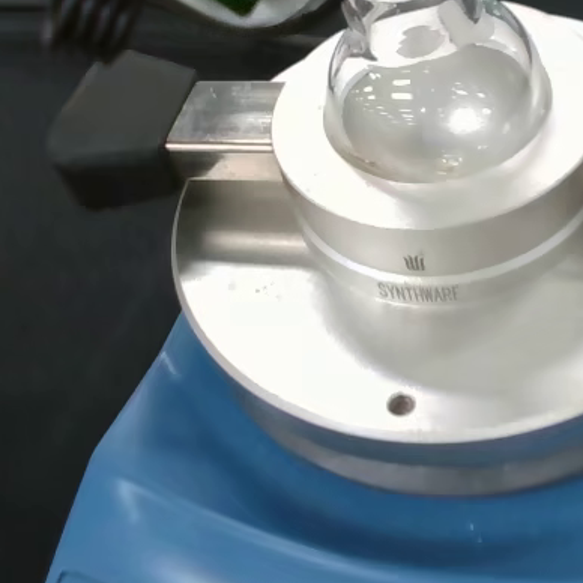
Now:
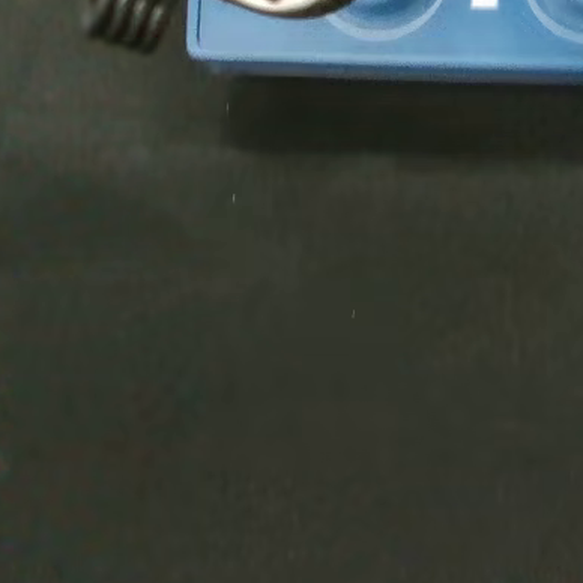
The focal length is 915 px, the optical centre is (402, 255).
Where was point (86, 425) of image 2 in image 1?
out of view
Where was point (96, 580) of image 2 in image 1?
out of view
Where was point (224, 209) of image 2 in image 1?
out of view
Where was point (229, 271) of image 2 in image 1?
out of view
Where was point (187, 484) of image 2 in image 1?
out of view
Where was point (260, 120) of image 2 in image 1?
out of view
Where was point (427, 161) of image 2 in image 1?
out of view
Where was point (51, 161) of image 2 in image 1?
out of view
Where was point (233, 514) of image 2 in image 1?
out of view
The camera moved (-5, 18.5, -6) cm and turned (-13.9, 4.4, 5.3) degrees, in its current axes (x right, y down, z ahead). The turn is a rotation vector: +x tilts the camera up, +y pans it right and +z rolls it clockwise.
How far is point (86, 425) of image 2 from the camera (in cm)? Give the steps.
Match in image 1: out of view, so can't triangulate
Depth by eye ≈ 25.9 cm
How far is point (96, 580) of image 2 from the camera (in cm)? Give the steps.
Match in image 1: out of view, so can't triangulate
Depth by eye ≈ 24.2 cm
